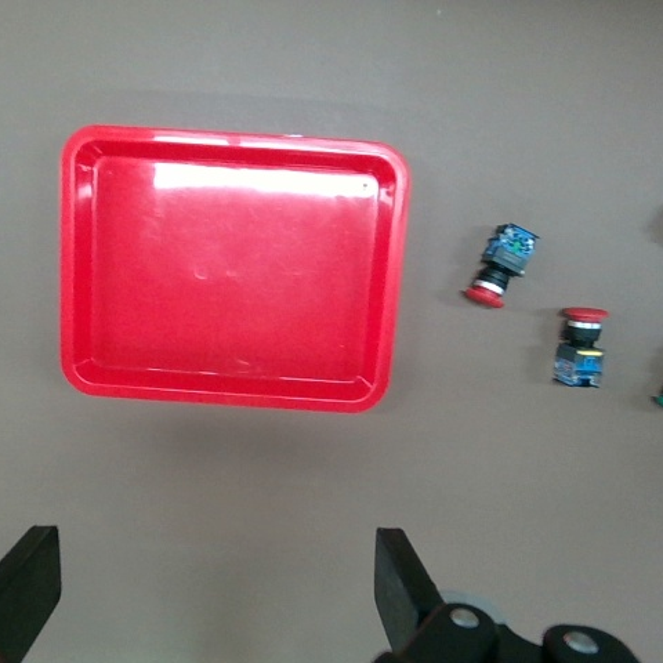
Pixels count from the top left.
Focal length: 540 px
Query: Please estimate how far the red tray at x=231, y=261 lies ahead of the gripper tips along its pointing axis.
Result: 392 millimeters
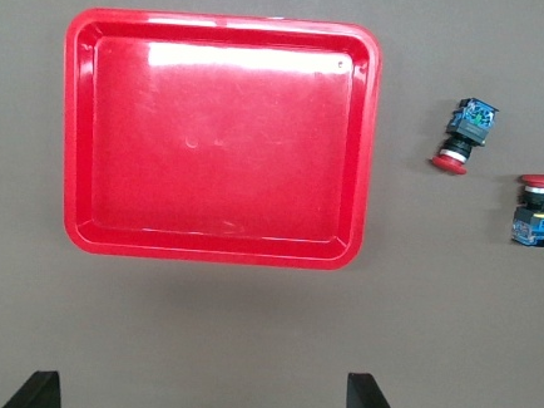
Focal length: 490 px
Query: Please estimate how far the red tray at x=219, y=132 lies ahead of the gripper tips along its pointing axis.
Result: 392 millimeters
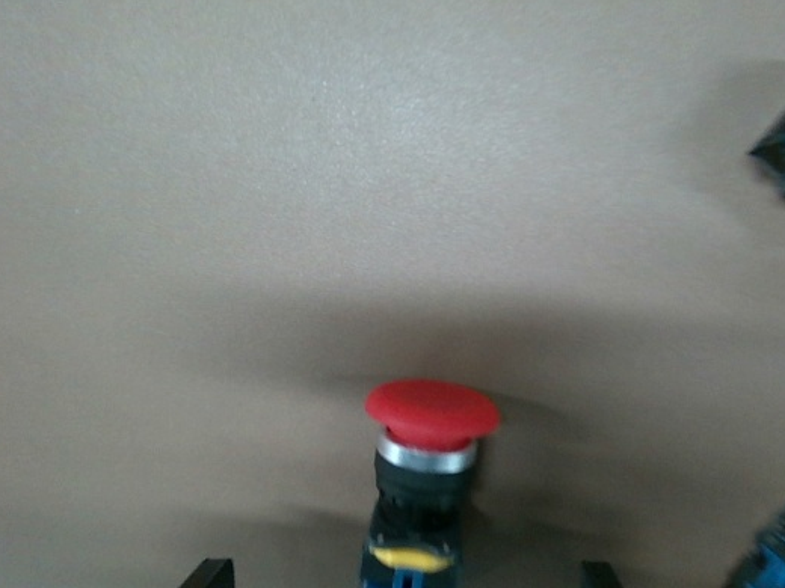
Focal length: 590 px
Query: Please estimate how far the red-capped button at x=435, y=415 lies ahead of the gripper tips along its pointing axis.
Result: 7 millimeters
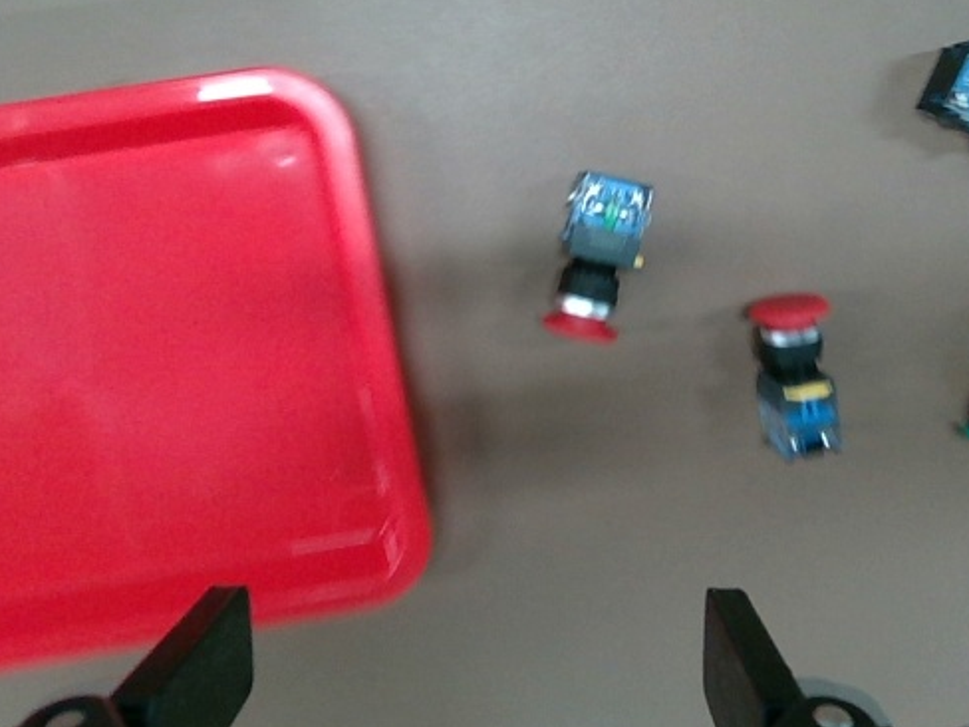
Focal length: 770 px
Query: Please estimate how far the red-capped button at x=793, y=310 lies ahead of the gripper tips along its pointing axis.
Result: 225 millimeters
